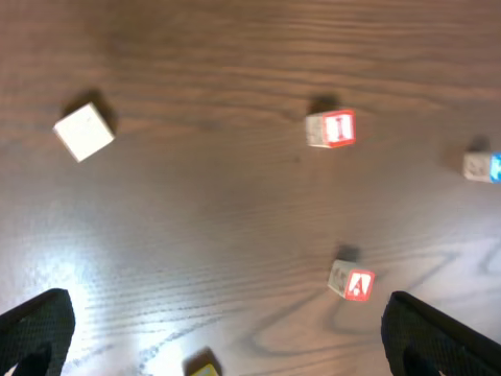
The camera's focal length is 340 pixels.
- camera depth of the block near x=81, y=130: 9 inches
